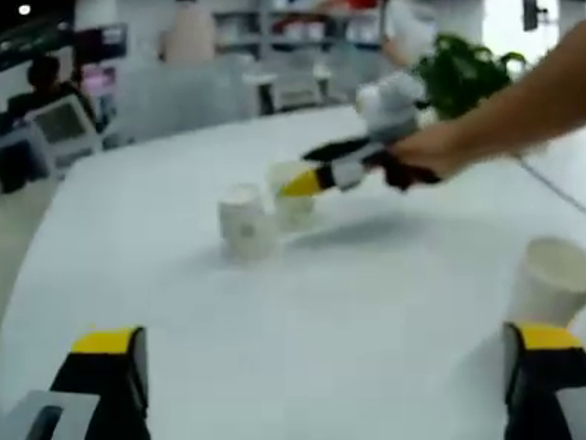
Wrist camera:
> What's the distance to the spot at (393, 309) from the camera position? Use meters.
0.298 meters
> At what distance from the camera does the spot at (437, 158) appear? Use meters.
0.339 meters
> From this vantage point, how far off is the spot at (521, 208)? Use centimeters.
43.5 centimeters
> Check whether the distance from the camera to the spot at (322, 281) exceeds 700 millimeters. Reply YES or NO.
NO
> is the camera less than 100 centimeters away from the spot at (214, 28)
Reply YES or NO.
NO
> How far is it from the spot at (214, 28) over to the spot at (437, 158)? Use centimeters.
237.8 centimeters
